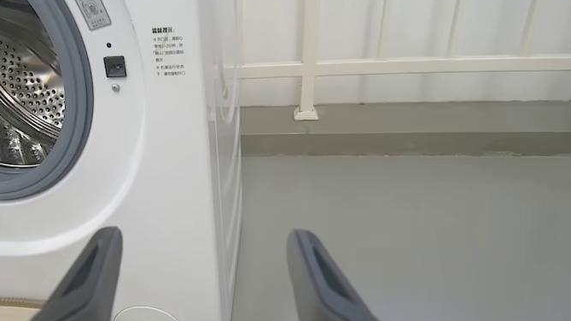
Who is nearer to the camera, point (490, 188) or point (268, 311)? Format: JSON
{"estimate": "point (268, 311)"}
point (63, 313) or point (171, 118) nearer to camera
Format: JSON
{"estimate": "point (63, 313)"}
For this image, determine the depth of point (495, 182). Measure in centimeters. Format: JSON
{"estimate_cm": 114.1}
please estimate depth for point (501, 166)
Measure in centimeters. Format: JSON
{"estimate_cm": 121.7}
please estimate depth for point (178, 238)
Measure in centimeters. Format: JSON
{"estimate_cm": 48.3}
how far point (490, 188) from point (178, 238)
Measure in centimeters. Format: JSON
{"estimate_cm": 86.3}
